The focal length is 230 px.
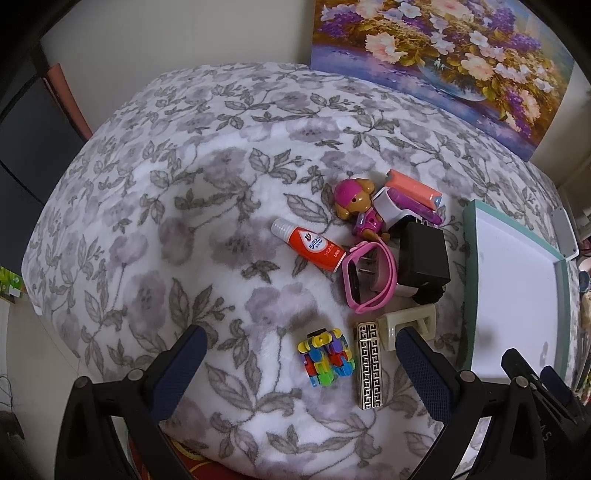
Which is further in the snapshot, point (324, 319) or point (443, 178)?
point (443, 178)

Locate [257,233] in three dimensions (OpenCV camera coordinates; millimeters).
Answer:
(-43, -27, 228)

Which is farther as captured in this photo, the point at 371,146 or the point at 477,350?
the point at 371,146

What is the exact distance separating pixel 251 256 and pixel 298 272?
0.049 m

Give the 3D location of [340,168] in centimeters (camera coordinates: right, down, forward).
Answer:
(5.1, -11.4, 26.1)

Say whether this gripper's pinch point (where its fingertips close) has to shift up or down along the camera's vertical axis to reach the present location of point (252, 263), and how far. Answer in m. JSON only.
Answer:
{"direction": "up", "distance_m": 0.032}

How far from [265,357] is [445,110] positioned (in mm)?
559

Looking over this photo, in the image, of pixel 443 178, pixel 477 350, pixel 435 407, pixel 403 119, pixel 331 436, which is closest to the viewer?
pixel 435 407

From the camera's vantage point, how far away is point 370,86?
13.69 inches

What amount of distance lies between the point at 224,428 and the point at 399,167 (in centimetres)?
36.1

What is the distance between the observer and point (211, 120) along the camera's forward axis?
0.987 ft

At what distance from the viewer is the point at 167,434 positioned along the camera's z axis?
15.1 cm

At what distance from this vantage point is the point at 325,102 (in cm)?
31.7

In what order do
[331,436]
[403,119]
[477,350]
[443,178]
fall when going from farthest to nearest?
[403,119]
[443,178]
[477,350]
[331,436]

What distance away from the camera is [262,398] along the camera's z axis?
172 millimetres

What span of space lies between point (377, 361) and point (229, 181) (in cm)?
24.7

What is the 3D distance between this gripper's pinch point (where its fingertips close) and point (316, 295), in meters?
0.079

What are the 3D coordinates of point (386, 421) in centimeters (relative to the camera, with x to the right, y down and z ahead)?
(8.2, 15.3, 16.3)

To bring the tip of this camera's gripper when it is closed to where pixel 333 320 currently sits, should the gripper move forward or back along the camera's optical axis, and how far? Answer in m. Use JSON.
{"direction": "forward", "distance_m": 0.069}

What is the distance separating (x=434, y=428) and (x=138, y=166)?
0.522 meters

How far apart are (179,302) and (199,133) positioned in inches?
10.17

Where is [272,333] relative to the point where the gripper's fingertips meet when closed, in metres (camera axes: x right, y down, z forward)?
(-0.024, 0.031, 0.064)

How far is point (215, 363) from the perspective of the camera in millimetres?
184

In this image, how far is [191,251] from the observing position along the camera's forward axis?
0.220 m

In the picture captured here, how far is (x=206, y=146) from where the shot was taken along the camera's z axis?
0.879 ft

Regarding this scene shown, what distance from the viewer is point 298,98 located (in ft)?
1.051

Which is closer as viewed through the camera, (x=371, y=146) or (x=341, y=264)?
(x=341, y=264)
